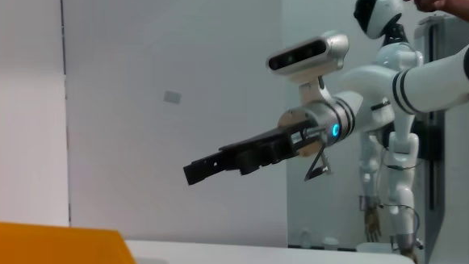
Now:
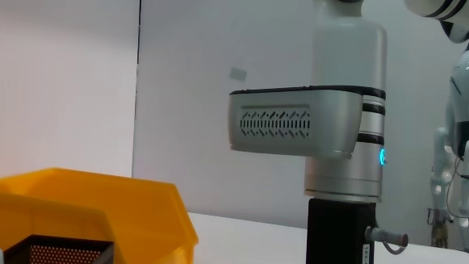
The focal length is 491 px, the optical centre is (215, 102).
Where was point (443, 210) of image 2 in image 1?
[373, 196]
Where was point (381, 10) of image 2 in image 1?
[302, 10]
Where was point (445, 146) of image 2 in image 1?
[370, 136]
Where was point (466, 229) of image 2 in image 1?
[396, 216]
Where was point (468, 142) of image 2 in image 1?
[391, 133]
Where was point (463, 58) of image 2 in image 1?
[381, 53]
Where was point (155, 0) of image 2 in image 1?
[80, 25]
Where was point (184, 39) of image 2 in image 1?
[114, 64]
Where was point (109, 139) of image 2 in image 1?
[42, 176]
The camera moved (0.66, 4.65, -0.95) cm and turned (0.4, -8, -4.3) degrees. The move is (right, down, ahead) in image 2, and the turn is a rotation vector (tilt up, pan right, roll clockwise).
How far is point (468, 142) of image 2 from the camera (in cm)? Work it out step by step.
Match in image 1: (391, 133)
Lens distortion: small
Corrected for the turn = (391, 133) rotated by (-0.4, 8, 4.3) degrees = (470, 155)
Shift in y = 155 - 142 = 13 px
Pixels from centre = 155 - 102 = 53 px
Depth = (focal length * move down - pixels from centre * move ahead) / shift = (491 * 4.65 - 53 * (-0.95)) / 13 = (2283.15 - (-50.35)) / 13 = 2333.5 / 13 = 179.5 cm
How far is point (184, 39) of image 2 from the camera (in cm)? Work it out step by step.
Match in image 1: (114, 64)
Lens distortion: small
Corrected for the turn = (114, 64) rotated by (-0.4, 8, 4.3) degrees = (187, 63)
Shift in y = 63 - 39 = 24 px
Pixels from centre = 63 - 102 = -39 px
Depth = (focal length * move down - pixels from centre * move ahead) / shift = (491 * 4.65 - (-39) * (-0.95)) / 24 = (2283.15 - 37.05) / 24 = 2246.1 / 24 = 93.6 cm
